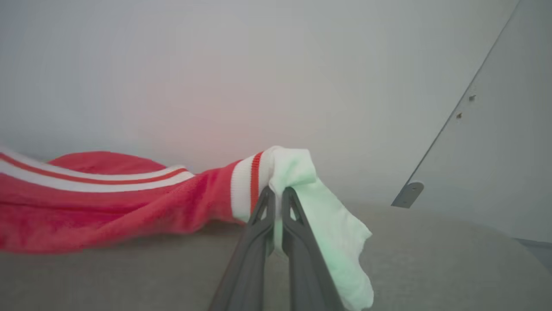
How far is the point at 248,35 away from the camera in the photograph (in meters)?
0.316

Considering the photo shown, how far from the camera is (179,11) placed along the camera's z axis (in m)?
0.303

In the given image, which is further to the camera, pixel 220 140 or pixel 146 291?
pixel 220 140

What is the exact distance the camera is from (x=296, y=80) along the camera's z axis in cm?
35.0

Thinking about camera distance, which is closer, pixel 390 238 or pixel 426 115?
pixel 390 238

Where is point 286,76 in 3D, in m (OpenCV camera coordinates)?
(0.016, -0.156, 0.346)

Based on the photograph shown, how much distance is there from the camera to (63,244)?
192 mm

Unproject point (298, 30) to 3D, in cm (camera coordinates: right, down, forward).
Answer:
(3.1, -20.5, 30.6)

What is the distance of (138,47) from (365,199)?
0.528m

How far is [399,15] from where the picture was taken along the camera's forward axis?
0.932 ft

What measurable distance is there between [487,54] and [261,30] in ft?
1.108

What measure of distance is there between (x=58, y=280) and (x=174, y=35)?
13.46 inches

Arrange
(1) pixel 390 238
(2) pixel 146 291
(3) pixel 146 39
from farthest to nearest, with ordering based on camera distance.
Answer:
(3) pixel 146 39 → (1) pixel 390 238 → (2) pixel 146 291

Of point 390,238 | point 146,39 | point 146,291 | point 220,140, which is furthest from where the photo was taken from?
point 220,140

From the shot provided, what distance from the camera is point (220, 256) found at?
0.215 m

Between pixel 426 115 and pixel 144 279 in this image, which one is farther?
pixel 426 115

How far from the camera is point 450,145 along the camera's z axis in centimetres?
43.0

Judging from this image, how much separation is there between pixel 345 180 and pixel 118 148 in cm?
50.5

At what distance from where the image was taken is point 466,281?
221 mm

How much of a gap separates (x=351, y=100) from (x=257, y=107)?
0.537 feet

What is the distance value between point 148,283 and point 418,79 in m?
0.439

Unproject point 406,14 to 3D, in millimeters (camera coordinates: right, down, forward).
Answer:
(175, -215, 282)

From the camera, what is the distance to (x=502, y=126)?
0.395m
